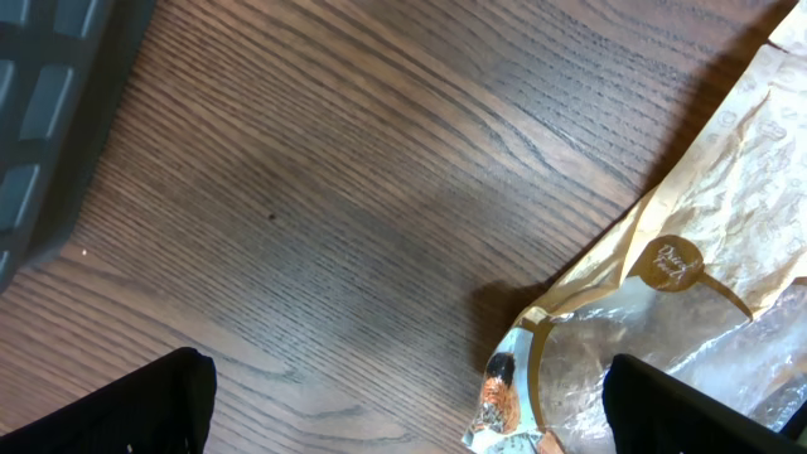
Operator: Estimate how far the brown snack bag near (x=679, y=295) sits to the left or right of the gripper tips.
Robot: 4.3 inches right
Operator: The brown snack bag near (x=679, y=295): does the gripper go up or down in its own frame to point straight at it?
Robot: Down
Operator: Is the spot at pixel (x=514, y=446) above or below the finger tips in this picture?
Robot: Below
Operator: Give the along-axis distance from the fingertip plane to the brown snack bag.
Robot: Approximately 2.4 inches
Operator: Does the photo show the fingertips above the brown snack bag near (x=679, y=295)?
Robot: No
